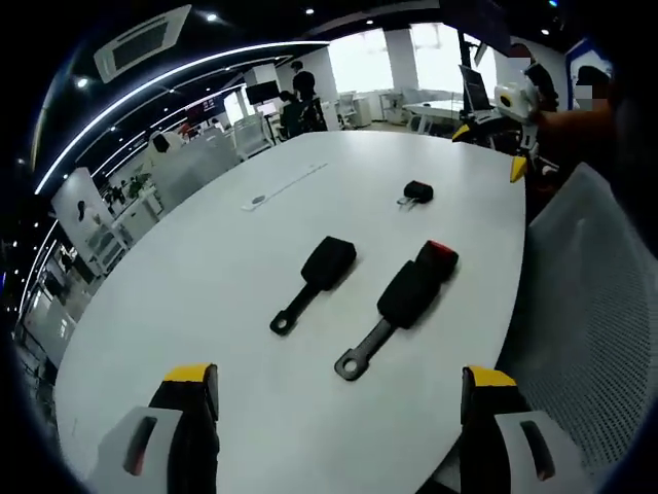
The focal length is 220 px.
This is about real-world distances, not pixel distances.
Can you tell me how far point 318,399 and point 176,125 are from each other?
5.691m

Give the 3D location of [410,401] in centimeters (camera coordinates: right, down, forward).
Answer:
(7.1, 13.7, 17.2)

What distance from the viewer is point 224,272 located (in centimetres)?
35.2

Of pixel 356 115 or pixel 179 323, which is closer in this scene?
pixel 179 323

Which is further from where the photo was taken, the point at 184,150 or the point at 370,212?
the point at 184,150

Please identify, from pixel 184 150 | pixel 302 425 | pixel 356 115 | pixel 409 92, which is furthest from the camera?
pixel 356 115

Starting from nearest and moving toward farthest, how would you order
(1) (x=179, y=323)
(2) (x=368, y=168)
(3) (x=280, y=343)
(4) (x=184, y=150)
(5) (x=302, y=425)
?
(5) (x=302, y=425) < (3) (x=280, y=343) < (1) (x=179, y=323) < (2) (x=368, y=168) < (4) (x=184, y=150)

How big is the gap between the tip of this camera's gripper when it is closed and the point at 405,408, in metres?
0.117

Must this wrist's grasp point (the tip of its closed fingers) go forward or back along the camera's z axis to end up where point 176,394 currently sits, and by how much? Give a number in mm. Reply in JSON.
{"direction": "back", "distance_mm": 57}

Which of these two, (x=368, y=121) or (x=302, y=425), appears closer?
(x=302, y=425)

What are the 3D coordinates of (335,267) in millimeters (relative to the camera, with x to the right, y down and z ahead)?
(-3, 7, 285)

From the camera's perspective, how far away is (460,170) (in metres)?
0.465

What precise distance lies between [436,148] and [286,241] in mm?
571

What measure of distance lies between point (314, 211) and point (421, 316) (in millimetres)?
291

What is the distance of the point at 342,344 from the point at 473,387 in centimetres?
17.4

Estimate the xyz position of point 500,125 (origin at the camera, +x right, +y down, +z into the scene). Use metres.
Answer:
(0.295, -0.248, 0.252)

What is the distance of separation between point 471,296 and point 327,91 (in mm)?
5206

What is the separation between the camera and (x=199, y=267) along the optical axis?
14.91 inches

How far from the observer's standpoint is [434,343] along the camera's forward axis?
209 mm

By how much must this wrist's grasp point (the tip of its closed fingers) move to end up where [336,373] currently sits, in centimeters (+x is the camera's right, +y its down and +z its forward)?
(-0.5, 5.9, 9.3)

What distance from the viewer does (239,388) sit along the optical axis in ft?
0.678

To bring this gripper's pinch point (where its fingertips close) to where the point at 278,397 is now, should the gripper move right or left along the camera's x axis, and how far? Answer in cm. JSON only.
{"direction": "left", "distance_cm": 6.8}

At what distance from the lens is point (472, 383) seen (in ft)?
0.241

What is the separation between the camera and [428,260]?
0.255m

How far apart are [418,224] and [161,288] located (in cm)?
53.5

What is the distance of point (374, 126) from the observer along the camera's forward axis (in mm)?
3643

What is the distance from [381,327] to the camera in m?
0.226
